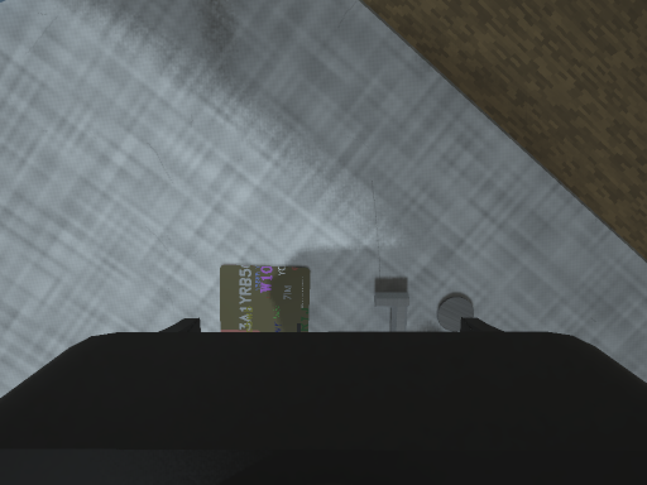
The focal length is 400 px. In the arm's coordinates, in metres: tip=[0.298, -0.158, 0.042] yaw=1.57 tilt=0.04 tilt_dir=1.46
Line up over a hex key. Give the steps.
Hex key: at (397, 308)
Spot straight below the gripper: (323, 266)
Offset right in the image ~ 0.043 m
Offset up in the image ~ -0.024 m
Image right, in the arm's axes = (cos(yaw), sin(yaw)) = (cos(1.57), sin(1.57)) = (0.001, 1.000)
Image up, in the arm's axes = (-sin(yaw), cos(yaw)) = (-1.000, 0.001)
Move = offset right * image right + offset up * image up = 0.043 * (0.001, 1.000) + (-0.024) * (-1.000, 0.001) = (0.024, 0.043) m
Goal = tip + move = (0.298, -0.158) + (0.024, 0.043) = (0.322, -0.115) m
Distance to move = sqrt(0.024**2 + 0.043**2) = 0.049 m
Lined up before moving (within 0.02 m)? 0.049 >= 0.02, so no
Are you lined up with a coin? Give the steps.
Coin: at (454, 312)
Spot straight below the gripper: (323, 266)
Offset right in the image ~ 0.080 m
Offset up in the image ~ -0.030 m
Image right, in the arm's axes = (cos(yaw), sin(yaw)) = (cos(1.57), sin(1.57)) = (0.001, 1.000)
Image up, in the arm's axes = (-sin(yaw), cos(yaw)) = (-1.000, 0.001)
Move = offset right * image right + offset up * image up = 0.080 * (0.001, 1.000) + (-0.030) * (-1.000, 0.001) = (0.030, 0.080) m
Goal = tip + move = (0.298, -0.158) + (0.030, 0.080) = (0.328, -0.078) m
Distance to move = sqrt(0.030**2 + 0.080**2) = 0.085 m
Lined up (within 0.02 m)? 0.085 >= 0.02, so no
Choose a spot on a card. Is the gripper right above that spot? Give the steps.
Card: at (264, 298)
Spot straight below the gripper: (323, 266)
Offset right in the image ~ -0.036 m
Offset up in the image ~ -0.019 m
Image right, in the arm's axes = (cos(yaw), sin(yaw)) = (cos(1.57), sin(1.57)) = (0.001, 1.000)
Image up, in the arm's axes = (-sin(yaw), cos(yaw)) = (-1.000, 0.001)
Move = offset right * image right + offset up * image up = -0.036 * (0.001, 1.000) + (-0.019) * (-1.000, 0.001) = (0.019, -0.036) m
Goal = tip + move = (0.298, -0.158) + (0.019, -0.036) = (0.317, -0.194) m
Distance to move = sqrt(0.019**2 + (-0.036)**2) = 0.041 m
Lined up (within 0.02 m)? 0.041 >= 0.02, so no
